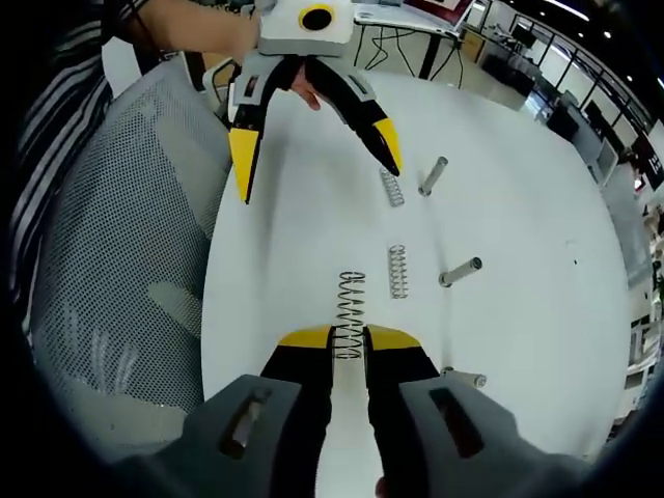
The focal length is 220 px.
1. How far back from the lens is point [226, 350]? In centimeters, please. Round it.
I'd estimate 16 centimeters.
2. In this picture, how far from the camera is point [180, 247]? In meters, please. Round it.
0.19 meters or so.
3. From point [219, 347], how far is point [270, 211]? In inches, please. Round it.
My estimate is 6 inches.
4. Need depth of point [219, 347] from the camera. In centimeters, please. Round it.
Maybe 16 centimeters.
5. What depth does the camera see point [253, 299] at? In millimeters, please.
The camera is 188 millimeters from point [253, 299].
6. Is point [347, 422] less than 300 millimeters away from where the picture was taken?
Yep
